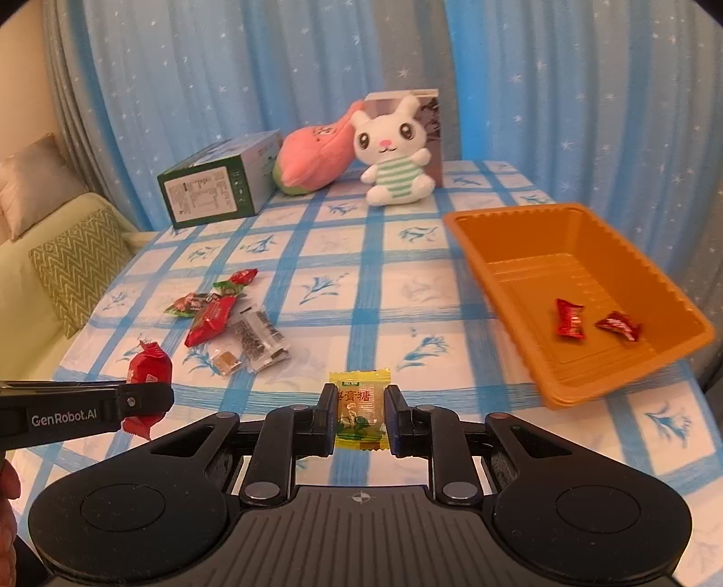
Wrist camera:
(1) Estimate how far the zigzag cushion seen at (x=77, y=267) lies from the yellow candy packet seen at (x=362, y=409) in the physical scene. I need it in inches.
Solution: Straight line: 51.0 inches.
(2) What is the depth separation between the surface at (x=564, y=516) and the green box seen at (x=213, y=190), the farther of the two? I need it in inches.
Solution: Close to 21.0 inches.
(3) whats closer to the camera the white rabbit plush seen at (x=398, y=154) or the zigzag cushion seen at (x=77, y=267)
Solution: The white rabbit plush is closer to the camera.
(4) How much more depth does the pink plush seen at (x=316, y=154) have than the yellow candy packet seen at (x=362, y=409)? I need it in inches.
Solution: 18.0 inches behind.
(5) Compute the norm of the vector from the white rabbit plush seen at (x=398, y=154) to the pink plush seen at (x=316, y=154). I need it in inches.
Solution: The distance is about 6.9 inches.
(6) Which has more distance from the camera: the surface at (x=483, y=156) or the surface at (x=400, y=464)?
Solution: Farther: the surface at (x=483, y=156)
